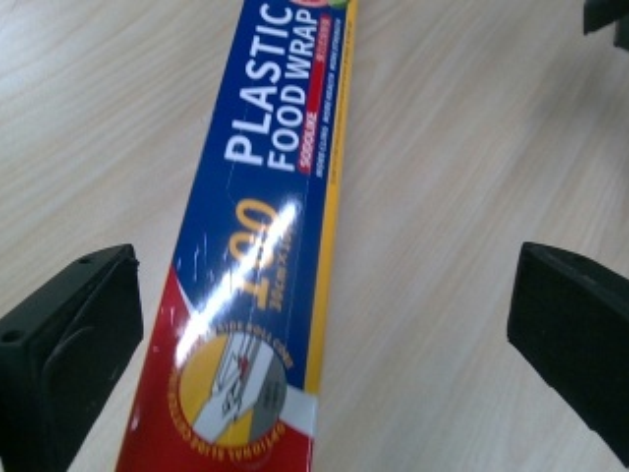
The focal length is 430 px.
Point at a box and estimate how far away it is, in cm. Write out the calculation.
Position in the image: (260, 256)
Edges: (178, 229), (333, 246)
Apparent size = sqrt((333 - 178)^2 + (246 - 229)^2) = 156 px
Real size ≈ 5.1 cm
Depth = focal length * real size / apparent size = 430 * 5.1 / 156 = 14.1 cm
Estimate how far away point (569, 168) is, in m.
0.251
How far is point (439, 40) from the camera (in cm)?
27.8
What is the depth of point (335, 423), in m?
0.174
